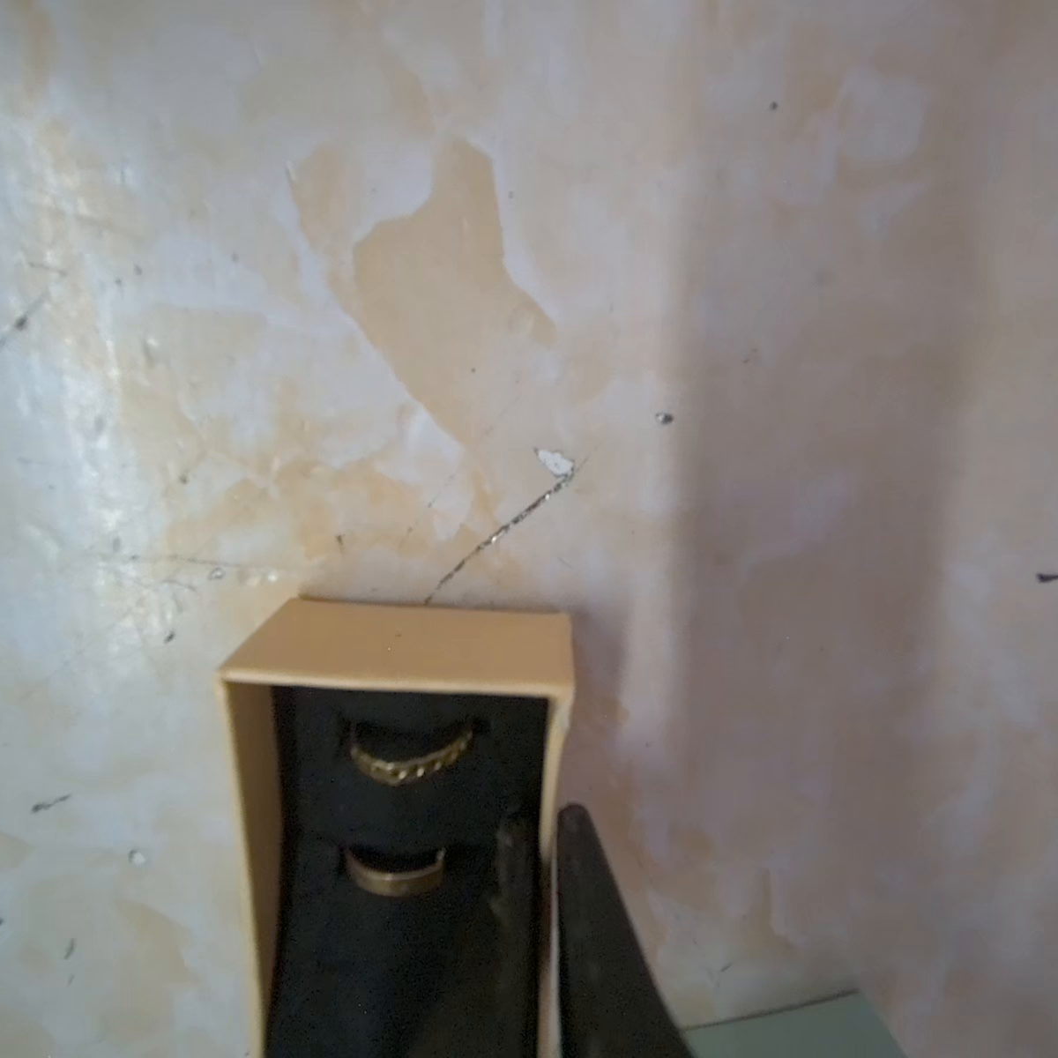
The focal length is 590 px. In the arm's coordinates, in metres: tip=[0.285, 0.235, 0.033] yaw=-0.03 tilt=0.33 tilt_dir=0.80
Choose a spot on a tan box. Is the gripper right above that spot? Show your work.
Tan box: at (320, 644)
Going straight down, the gripper lands at: (546, 846)
Error right in the image: about -0.033 m
Error up in the image: about 0.031 m
Image right, in the arm's axes = (cos(yaw), sin(yaw)) = (cos(-0.03), sin(-0.03)) = (1.000, -0.030)
Image up, in the arm's axes = (-sin(yaw), cos(yaw)) = (0.030, 1.000)
Move = error right * image right + error up * image up = -0.033 * (1.000, -0.030) + 0.031 * (0.030, 1.000) = (-0.032, 0.032) m
Target = tip + move = (0.285, 0.235) + (-0.032, 0.032) = (0.253, 0.267) m
Length of the move = sqrt((-0.032)^2 + 0.032^2) = 0.045 m
Lined up (within 0.02 m)? 0.045 >= 0.02, so no
